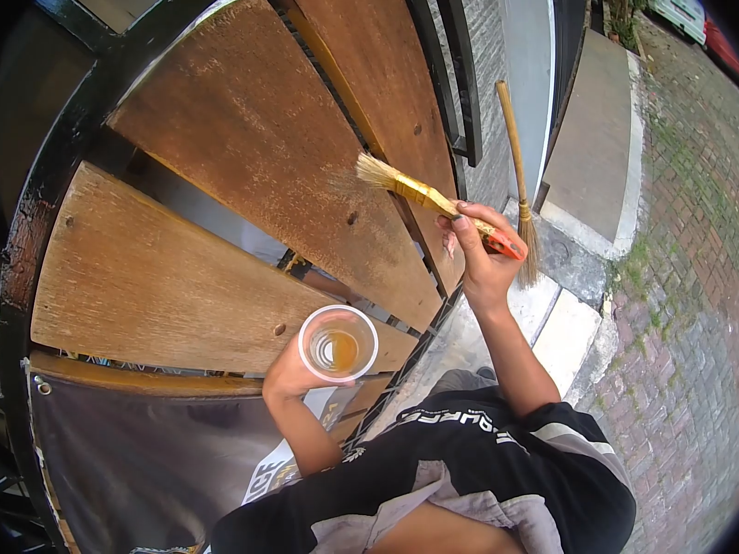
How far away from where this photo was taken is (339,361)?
0.396 meters

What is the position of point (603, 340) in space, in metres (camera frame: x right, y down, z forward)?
(1.329, 0.347, 1.174)

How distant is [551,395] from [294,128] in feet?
1.460

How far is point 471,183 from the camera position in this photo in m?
0.819

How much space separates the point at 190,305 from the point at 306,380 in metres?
0.174

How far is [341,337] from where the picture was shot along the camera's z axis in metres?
0.403

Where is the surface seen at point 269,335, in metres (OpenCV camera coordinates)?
(-0.123, 0.073, 0.331)

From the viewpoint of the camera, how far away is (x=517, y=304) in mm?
1320

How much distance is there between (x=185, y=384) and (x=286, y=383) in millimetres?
129

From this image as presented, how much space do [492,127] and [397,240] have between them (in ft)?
2.209

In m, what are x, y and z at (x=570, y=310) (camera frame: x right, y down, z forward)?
(1.100, 0.174, 1.260)

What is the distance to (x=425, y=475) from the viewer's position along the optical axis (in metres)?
0.199

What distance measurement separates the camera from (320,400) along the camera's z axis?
58.1cm

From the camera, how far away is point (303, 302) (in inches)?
13.92

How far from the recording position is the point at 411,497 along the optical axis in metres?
0.164

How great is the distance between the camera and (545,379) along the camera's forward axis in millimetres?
320
